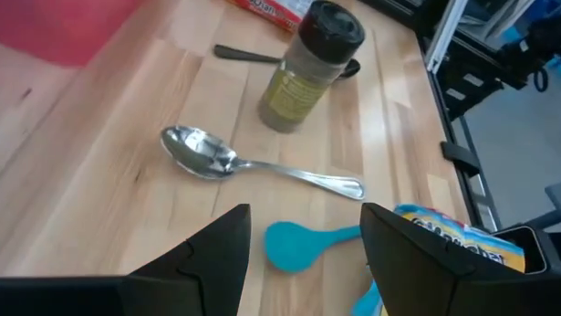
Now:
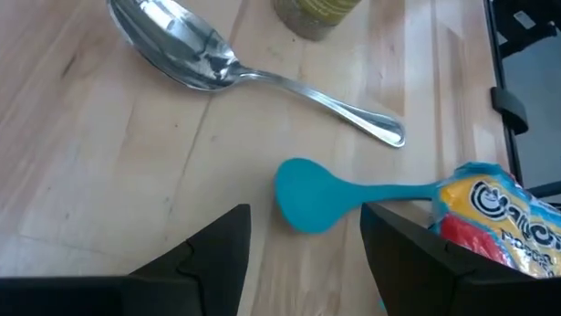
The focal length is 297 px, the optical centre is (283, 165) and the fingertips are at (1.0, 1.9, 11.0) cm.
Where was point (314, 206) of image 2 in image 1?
[295, 250]
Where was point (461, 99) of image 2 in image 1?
[413, 154]
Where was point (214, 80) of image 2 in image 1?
[222, 172]
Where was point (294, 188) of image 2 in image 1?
[279, 242]
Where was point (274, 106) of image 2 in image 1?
[262, 183]
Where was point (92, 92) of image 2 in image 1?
[151, 189]
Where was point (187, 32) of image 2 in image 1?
[205, 147]
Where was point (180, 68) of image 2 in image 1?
[201, 169]
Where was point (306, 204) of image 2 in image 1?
[289, 249]
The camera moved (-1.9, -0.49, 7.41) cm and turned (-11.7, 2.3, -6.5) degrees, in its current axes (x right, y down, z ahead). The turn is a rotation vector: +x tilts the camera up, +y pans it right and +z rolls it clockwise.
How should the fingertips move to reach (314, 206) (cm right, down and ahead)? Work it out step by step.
In image 1: (295, 250)
Lens distortion: small
With the camera's turn undone = (295, 250) rotated by (11.7, -2.3, 6.5) degrees = (277, 187)
Shift in x = 277 - 314 = -37 px
Pixels from centre = 277 - 283 = -6 px
Depth = (focal length * move right - pixels from centre * move ahead) / shift = (297 * (-1.9) - (-6) * 7.41) / (-37) = (-564.3 - (-44.46)) / (-37) = -519.84 / (-37) = 14.0 cm
Right of the camera = (x - centre x) * depth / focal length = (314 - 283) * 14.0 / 297 = 1.5 cm
Down from the camera = (y - centre y) * depth / focal length = (206 - 165) * 14.0 / 297 = 1.9 cm
Offset = (right, down, depth) - fingertips = (1.5, 1.9, 14.0) - (1.0, 1.9, 11.0) = (0.5, 0.0, 3.0) cm
Would closing now pinch that exact spot? no
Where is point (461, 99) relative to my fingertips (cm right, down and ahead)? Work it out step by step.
In image 1: (413, 154)
Lens distortion: small
With the camera's turn undone = (413, 154) rotated by (11.7, -2.3, 6.5) degrees = (406, 107)
Shift in x = 406 - 461 = -55 px
Pixels from centre = 406 - 283 = 123 px
Depth = (focal length * move right - pixels from centre * move ahead) / shift = (297 * (-1.9) - 123 * 7.41) / (-55) = (-564.3 - 911.43) / (-55) = -1475.73 / (-55) = 26.8 cm
Right of the camera: about 16.2 cm
Down from the camera: about -6.1 cm
Offset = (right, down, depth) - fingertips = (16.2, -6.1, 26.8) - (1.0, 1.9, 11.0) = (15.2, -8.0, 15.8) cm
Would closing now pinch that exact spot? no
